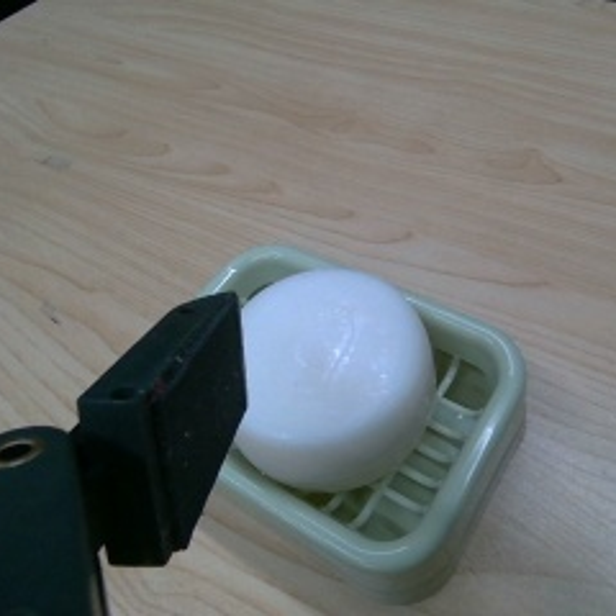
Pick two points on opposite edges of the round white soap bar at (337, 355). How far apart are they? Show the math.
Real size ≈ 6.5 cm
Opposite edges: (331, 491), (341, 271)
Size in the image = √((341 - 331)² + (491 - 271)²) = 220 px
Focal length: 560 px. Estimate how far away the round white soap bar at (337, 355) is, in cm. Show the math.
Depth = focal length · real size / size in the image = 560 · 6.5 / 220 = 16.5 cm
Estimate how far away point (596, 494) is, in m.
0.175
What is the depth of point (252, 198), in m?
0.287
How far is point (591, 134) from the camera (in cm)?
28.0
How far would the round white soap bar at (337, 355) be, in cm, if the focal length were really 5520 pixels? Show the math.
Depth = focal length · real size / size in the image = 5520 · 6.5 / 220 = 163.1 cm
